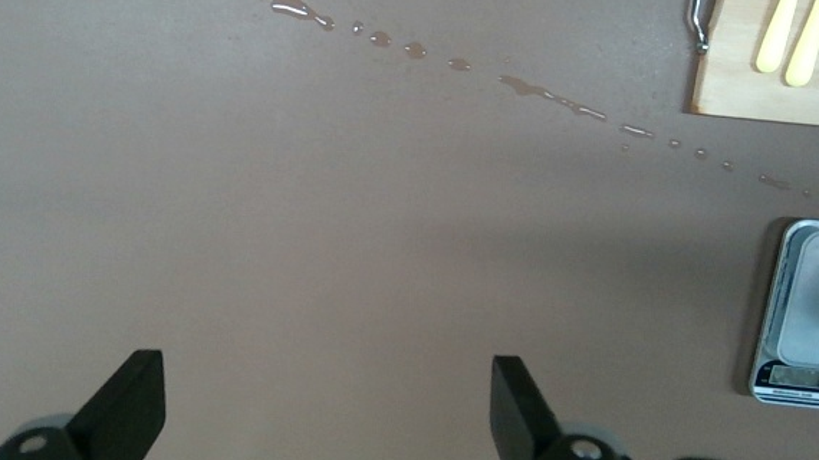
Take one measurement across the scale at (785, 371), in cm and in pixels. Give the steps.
Physical span ≈ 18.9 cm
Edge pixels: (784, 230), (784, 403)
Apparent span = 403 - 230 = 173 px
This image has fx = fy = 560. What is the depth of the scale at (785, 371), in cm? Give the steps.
Depth = focal length · physical span / apparent span = 560 · 18.9 / 173 = 61.2 cm
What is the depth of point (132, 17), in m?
0.57
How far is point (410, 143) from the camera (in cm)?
58.0
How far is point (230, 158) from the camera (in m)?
0.59
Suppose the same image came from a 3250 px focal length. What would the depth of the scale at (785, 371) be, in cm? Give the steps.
Depth = focal length · physical span / apparent span = 3250 · 18.9 / 173 = 355.1 cm
